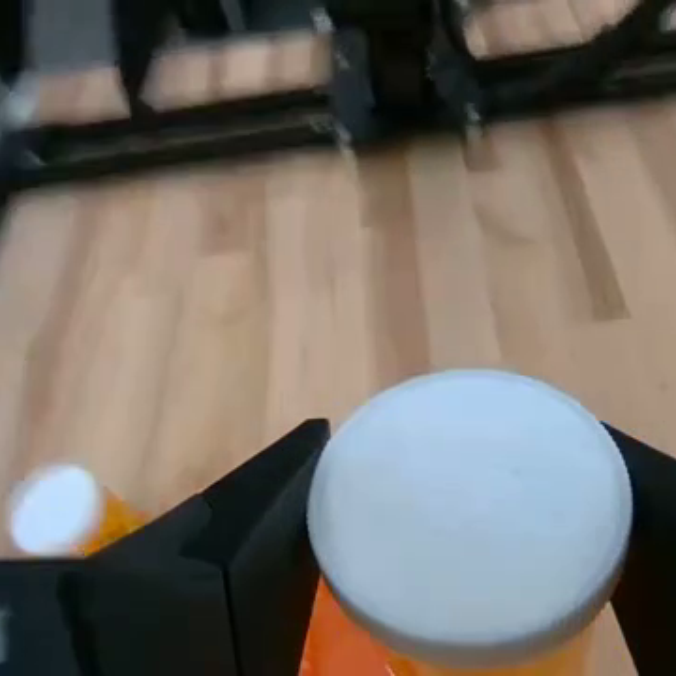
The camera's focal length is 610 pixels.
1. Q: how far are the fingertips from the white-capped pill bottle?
around 2.7 centimeters
